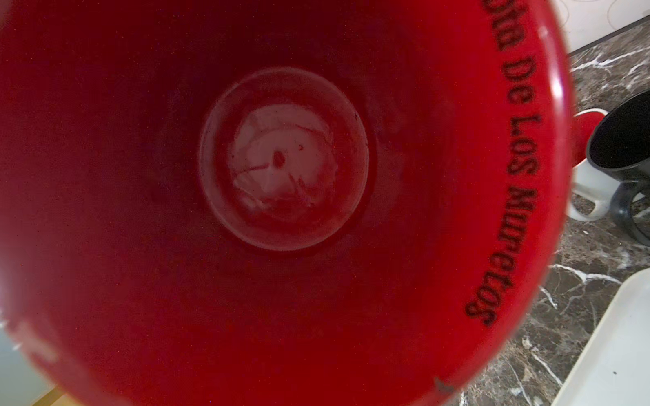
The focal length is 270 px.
Of pixel 567,330 and pixel 626,6, the one nearer the lens is pixel 567,330.
Pixel 592,251 sits 350 mm from the camera.
Pixel 290,354 appears at a camera distance of 74 mm.
